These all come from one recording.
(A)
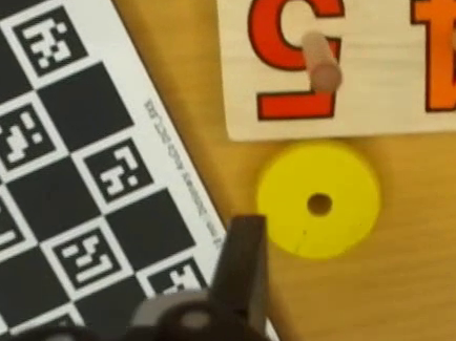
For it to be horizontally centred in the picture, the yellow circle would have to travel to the left.
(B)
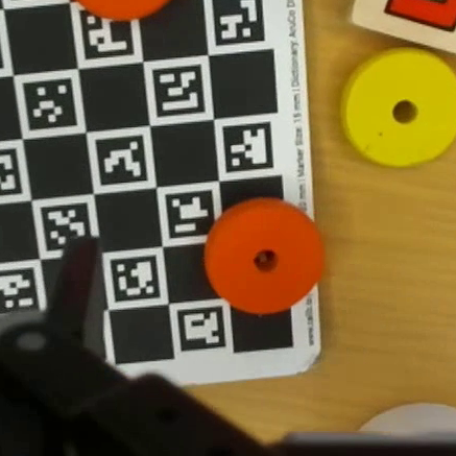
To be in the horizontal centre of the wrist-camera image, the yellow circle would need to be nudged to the left.
